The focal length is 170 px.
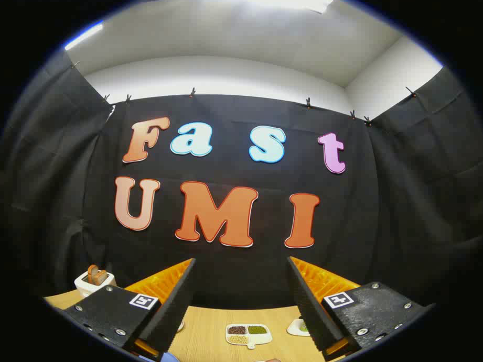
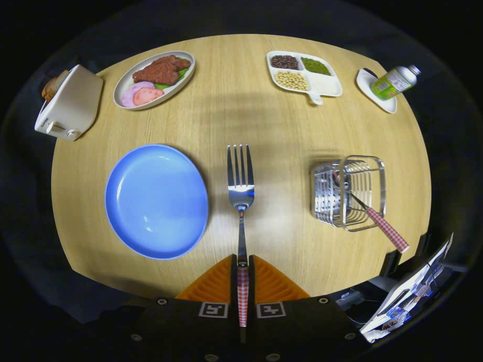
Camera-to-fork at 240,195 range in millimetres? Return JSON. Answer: {"answer_mm": 161}
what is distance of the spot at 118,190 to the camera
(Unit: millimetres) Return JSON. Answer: {"answer_mm": 262}
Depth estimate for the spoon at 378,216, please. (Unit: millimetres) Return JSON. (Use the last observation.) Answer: {"answer_mm": 166}
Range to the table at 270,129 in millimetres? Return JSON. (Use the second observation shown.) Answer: {"answer_mm": 274}
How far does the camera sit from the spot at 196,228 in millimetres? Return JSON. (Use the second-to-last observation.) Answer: {"answer_mm": 663}
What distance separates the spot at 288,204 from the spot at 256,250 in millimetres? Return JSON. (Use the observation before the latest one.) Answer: {"answer_mm": 263}
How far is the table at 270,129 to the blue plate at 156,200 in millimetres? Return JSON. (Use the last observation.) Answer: {"answer_mm": 236}
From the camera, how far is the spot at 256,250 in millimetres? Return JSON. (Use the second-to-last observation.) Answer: {"answer_mm": 650}
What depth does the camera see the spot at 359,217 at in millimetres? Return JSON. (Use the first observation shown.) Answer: {"answer_mm": 679}
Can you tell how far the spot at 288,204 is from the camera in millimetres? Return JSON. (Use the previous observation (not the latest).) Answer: {"answer_mm": 700}
